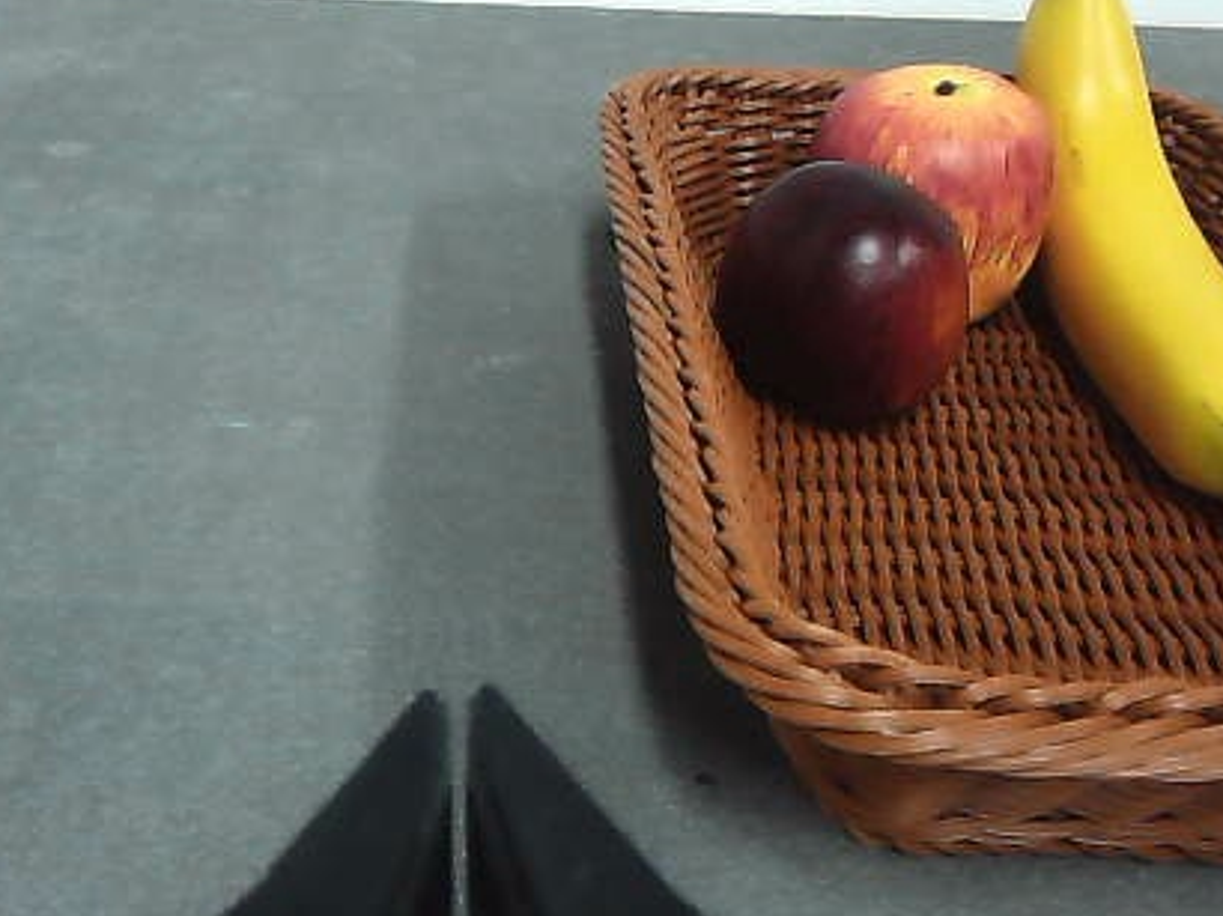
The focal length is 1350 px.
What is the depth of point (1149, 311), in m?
0.346
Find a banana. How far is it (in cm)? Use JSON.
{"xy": [1155, 237], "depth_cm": 36.5}
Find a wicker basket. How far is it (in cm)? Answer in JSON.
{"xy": [842, 675], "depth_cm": 21.1}
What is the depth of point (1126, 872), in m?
0.254
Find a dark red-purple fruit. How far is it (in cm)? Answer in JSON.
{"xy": [848, 293], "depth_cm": 33.0}
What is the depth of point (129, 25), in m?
0.652
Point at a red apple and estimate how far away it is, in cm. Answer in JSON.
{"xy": [947, 168], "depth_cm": 36.6}
